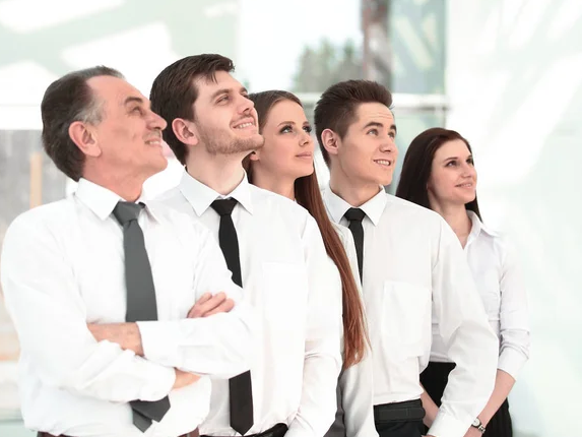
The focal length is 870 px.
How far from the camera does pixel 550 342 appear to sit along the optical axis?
5789 mm

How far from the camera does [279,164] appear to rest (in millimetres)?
3021

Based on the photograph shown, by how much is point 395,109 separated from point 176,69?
3.37 meters

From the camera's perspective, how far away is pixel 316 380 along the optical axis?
2573 millimetres

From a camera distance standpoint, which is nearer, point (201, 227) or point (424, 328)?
point (201, 227)

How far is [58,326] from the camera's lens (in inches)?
76.7

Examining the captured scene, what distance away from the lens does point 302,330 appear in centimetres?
259

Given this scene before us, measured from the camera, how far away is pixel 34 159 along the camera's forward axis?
5.49 m

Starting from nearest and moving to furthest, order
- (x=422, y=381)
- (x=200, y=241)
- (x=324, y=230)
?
1. (x=200, y=241)
2. (x=324, y=230)
3. (x=422, y=381)

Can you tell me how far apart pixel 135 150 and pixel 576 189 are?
417 cm

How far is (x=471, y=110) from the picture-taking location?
238 inches

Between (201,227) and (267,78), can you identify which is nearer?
(201,227)

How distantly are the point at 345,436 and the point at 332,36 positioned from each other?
3.62 metres

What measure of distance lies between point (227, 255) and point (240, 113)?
46 cm

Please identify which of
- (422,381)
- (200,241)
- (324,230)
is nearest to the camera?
(200,241)

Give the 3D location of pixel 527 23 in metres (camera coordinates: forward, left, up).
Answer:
(5.89, -1.61, 1.32)

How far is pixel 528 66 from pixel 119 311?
4.49 meters

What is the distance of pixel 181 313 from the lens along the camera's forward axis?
2.20 meters

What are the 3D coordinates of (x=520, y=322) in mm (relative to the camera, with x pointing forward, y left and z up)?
(3651, -967, -438)

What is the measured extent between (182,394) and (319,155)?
360 cm

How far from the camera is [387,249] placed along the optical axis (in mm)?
3110

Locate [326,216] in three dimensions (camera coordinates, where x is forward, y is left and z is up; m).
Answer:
(3.00, -0.12, 0.01)

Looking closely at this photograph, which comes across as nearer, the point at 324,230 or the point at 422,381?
the point at 324,230
